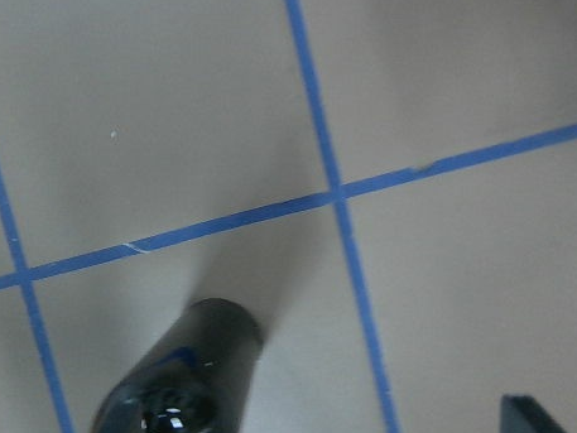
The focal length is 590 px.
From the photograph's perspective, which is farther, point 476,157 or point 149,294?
point 149,294

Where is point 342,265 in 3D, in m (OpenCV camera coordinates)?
(0.039, 0.035, 0.423)

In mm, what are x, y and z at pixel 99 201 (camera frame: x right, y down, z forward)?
(-139, -11, 427)

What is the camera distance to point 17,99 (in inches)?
16.55

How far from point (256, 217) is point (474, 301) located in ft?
0.540

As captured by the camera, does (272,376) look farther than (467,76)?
Yes

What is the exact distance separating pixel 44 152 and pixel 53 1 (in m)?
0.108

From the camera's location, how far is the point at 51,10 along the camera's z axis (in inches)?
16.16

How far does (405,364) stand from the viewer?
43.0 centimetres

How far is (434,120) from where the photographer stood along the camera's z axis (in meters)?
0.406

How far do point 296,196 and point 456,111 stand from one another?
12.5cm

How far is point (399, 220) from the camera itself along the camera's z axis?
0.416m

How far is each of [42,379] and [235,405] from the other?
21.7 centimetres

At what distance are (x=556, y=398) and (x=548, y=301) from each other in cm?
7.2

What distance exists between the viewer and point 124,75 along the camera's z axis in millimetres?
414

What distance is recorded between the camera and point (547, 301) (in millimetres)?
418

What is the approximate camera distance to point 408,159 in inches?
16.15

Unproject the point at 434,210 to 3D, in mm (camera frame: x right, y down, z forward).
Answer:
(102, -5, 414)

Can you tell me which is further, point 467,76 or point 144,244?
point 144,244

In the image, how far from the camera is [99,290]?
436mm

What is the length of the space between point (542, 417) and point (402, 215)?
286mm
